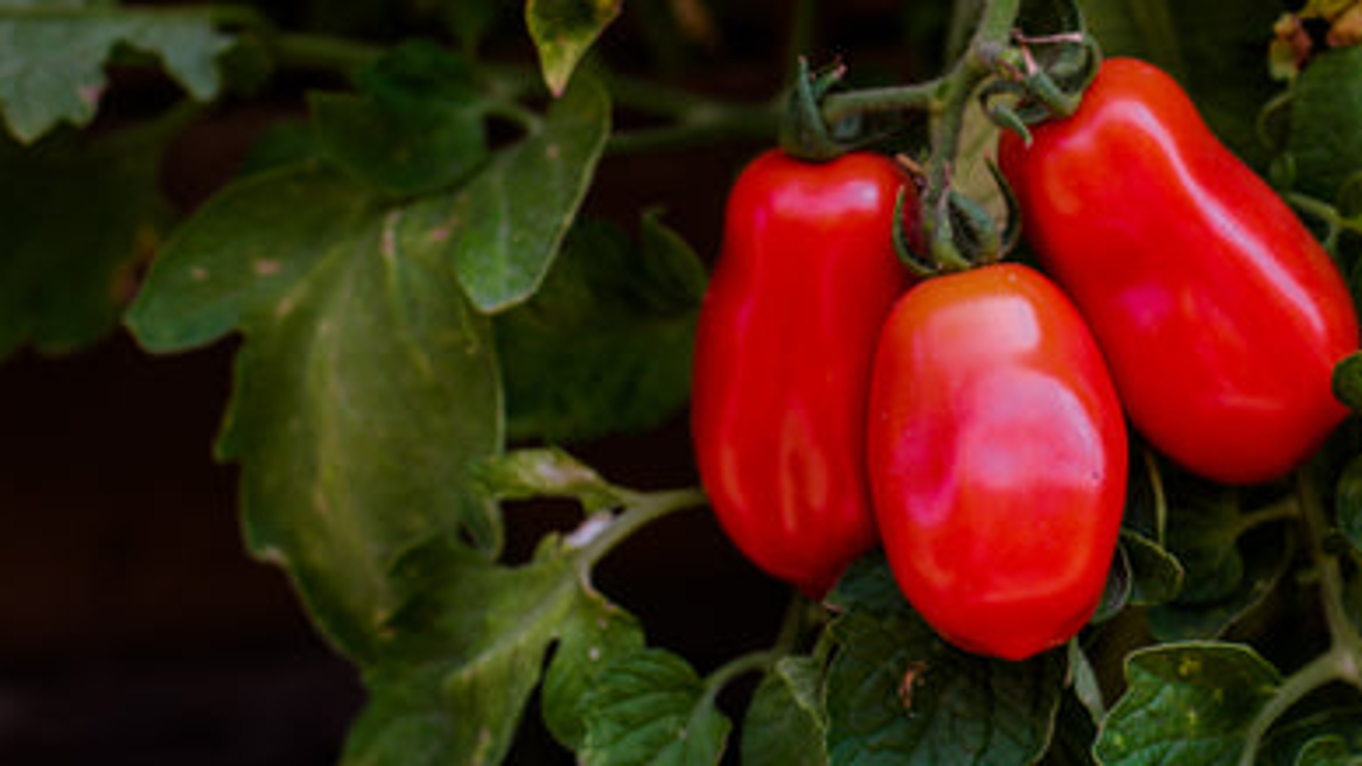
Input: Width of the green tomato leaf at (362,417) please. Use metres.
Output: 0.054
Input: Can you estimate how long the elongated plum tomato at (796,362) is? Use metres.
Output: 0.070
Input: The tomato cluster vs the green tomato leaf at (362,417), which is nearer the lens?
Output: tomato cluster
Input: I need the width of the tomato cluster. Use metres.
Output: 0.109
